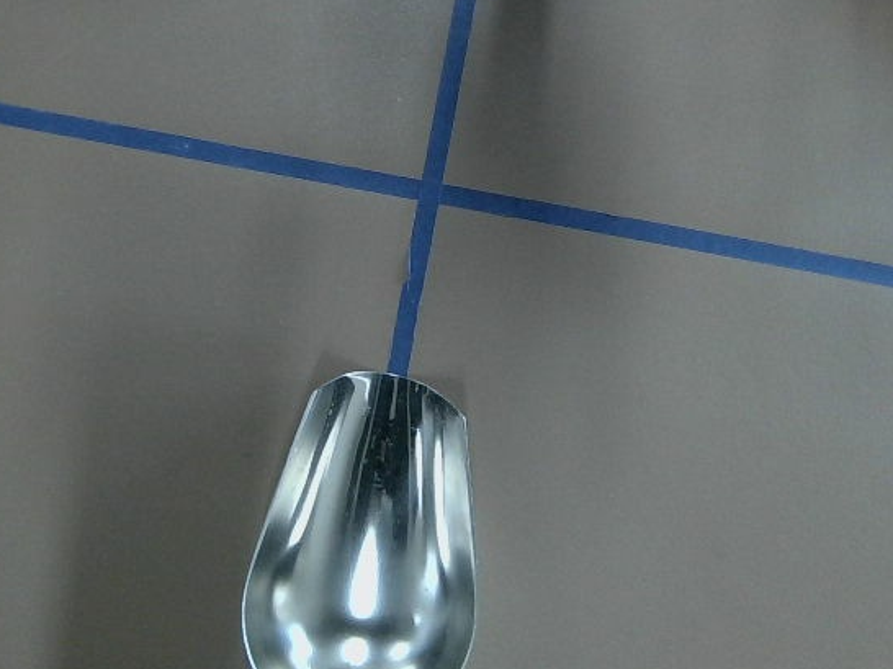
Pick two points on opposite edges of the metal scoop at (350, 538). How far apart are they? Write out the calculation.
Real size: about 9.2 cm
Opposite edges: (260, 538), (471, 538)
Apparent size = 471 - 260 = 211 px
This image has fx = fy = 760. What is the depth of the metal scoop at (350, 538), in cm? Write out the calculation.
Distance = focal length * real size / apparent size = 760 * 9.2 / 211 = 33.1 cm
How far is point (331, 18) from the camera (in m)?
0.364
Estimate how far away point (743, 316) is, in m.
0.360
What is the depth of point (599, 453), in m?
0.355
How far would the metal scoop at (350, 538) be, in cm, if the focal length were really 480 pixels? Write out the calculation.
Distance = focal length * real size / apparent size = 480 * 9.2 / 211 = 20.9 cm
